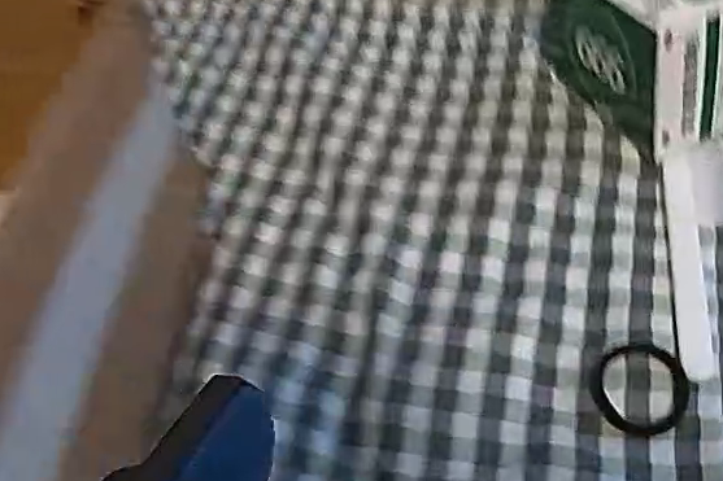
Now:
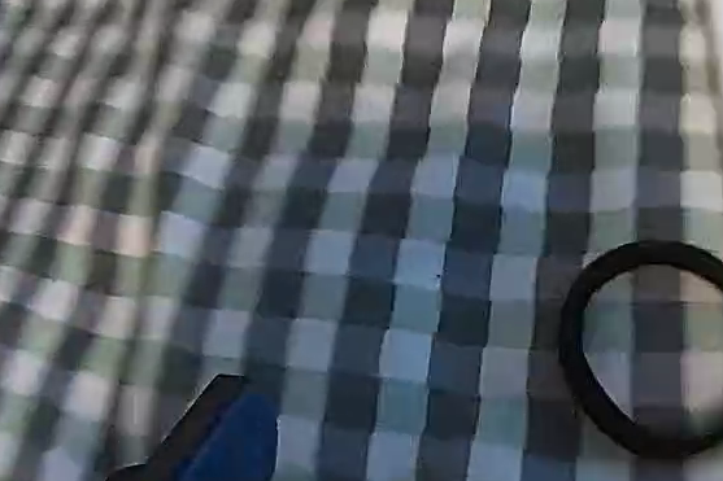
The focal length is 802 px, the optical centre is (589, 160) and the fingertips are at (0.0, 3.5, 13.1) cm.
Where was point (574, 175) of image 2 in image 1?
[598, 311]
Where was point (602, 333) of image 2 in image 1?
[612, 382]
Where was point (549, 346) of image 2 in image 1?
[586, 388]
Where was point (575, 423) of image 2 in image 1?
[598, 419]
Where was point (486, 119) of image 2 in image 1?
[555, 281]
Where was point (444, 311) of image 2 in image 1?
[535, 370]
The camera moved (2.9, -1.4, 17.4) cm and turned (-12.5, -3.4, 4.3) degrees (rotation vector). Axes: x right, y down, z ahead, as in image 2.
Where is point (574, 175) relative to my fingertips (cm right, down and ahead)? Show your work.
In image 1: (598, 311)
Lens distortion: small
Corrected for the turn = (598, 311) rotated by (12.5, 3.4, -4.3) degrees = (650, 132)
Parallax in x = 650 - 574 = 76 px
Pixels from centre = 650 - 589 = 61 px
Depth = (focal length × move right - pixels from centre × move ahead) / parallax = (802 × 2.9 - 61 × 17.4) / 76 = (2325.8 - 1061.4) / 76 = 1264.4 / 76 = 16.6 cm
Right of the camera = (x - centre x) × depth / focal length = (574 - 589) × 16.6 / 802 = -0.3 cm
Down from the camera = (y - centre y) × depth / focal length = (175 - 160) × 16.6 / 802 = 0.3 cm
Offset = (right, down, depth) - fingertips = (-0.3, 0.3, 16.6) - (0.0, 3.5, 13.1) = (-0.3, -3.2, 3.5) cm
If I closed now, would that point be between the fingertips? no
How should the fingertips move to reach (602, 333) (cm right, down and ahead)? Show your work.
In image 1: (612, 382)
Lens distortion: too large to triangulate
Estimated depth ≈ 14.5 cm
Right of the camera = (x - centre x) × depth / focal length = (602 - 589) × 14.5 / 802 = 0.2 cm
Down from the camera = (y - centre y) × depth / focal length = (333 - 160) × 14.5 / 802 = 3.1 cm
Offset = (right, down, depth) - fingertips = (0.2, 3.1, 14.5) - (0.0, 3.5, 13.1) = (0.2, -0.4, 1.4) cm
If I closed now, would that point be between the fingertips? maybe
